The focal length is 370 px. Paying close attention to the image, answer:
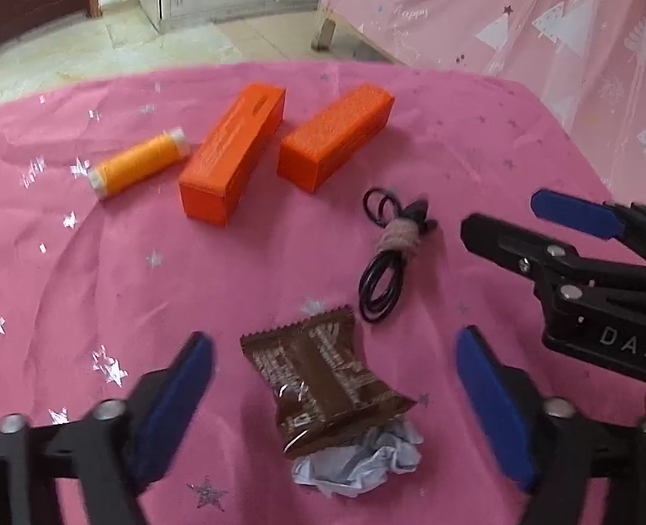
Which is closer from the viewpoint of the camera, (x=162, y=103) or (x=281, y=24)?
(x=162, y=103)

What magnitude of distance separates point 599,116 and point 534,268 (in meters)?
1.166

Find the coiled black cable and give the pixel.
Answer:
(391,250)

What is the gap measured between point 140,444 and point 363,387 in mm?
74

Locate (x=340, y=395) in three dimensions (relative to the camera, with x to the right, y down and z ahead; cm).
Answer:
(0.6, 4.4, 11.5)

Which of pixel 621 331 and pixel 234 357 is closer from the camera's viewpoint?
pixel 621 331

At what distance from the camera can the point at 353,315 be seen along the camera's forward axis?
154 mm

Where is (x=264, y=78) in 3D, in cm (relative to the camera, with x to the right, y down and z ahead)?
(-4.3, -13.3, 24.0)

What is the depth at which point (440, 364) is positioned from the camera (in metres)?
0.153

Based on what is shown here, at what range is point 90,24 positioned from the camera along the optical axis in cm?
160.8

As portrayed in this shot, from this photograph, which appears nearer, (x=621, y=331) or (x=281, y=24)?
(x=621, y=331)

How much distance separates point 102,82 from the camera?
21.2cm

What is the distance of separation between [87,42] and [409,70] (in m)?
2.152

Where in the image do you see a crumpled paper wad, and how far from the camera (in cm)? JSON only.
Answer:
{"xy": [354, 466], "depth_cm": 10.6}

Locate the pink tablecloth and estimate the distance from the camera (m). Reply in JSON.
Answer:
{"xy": [30, 281], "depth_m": 0.134}

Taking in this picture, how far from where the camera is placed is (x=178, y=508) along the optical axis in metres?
0.105

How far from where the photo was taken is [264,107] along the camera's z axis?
0.186 meters

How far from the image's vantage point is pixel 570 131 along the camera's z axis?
935mm

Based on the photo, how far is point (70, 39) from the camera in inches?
58.97

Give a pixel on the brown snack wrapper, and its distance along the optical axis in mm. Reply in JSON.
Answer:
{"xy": [324, 385], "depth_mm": 119}

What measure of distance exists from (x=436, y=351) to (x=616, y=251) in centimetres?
19.5
